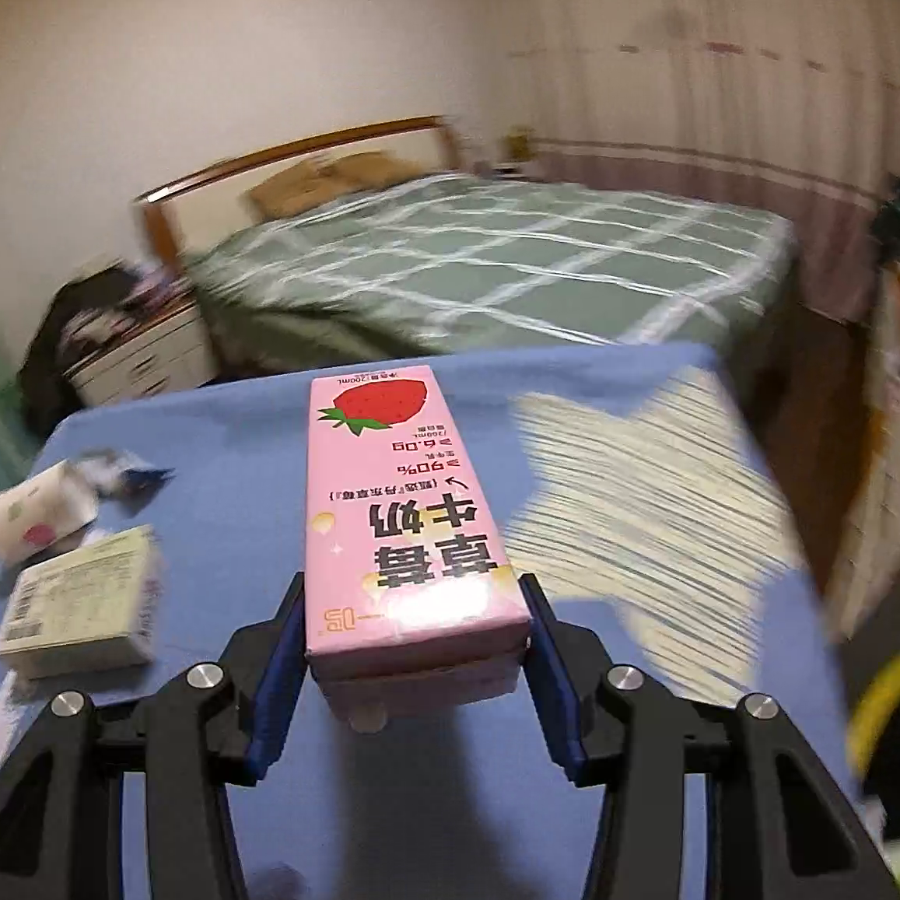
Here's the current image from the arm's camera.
the pink milk carton at (415, 606) aperture needed - 1.8in.
